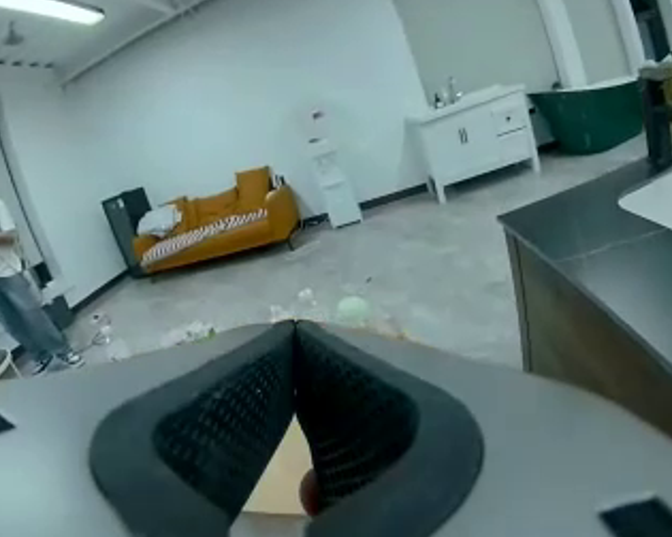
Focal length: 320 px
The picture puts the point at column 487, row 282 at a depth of 1.7 metres.
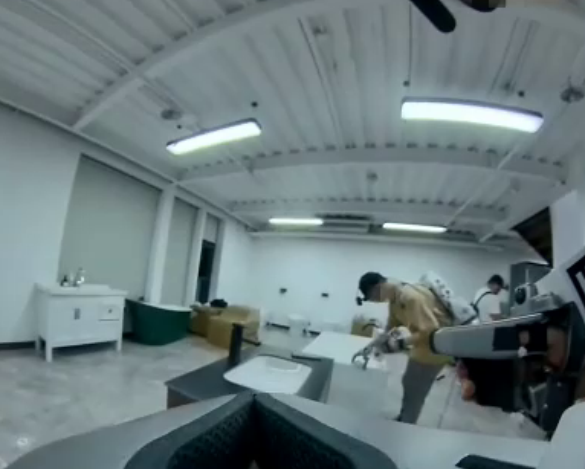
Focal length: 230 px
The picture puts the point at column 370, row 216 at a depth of 5.0 metres.
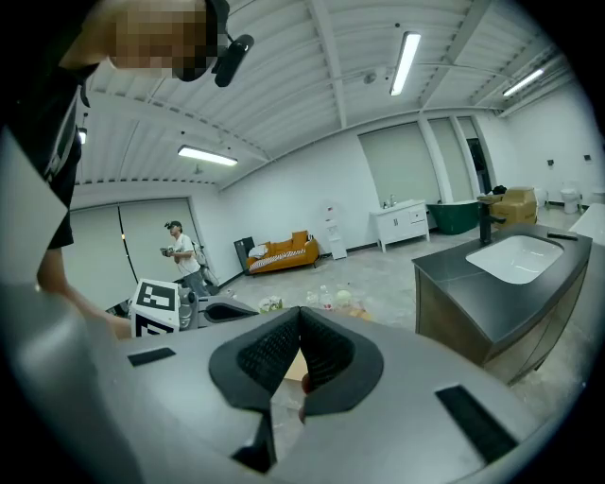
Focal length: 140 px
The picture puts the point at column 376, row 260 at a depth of 2.4 metres.
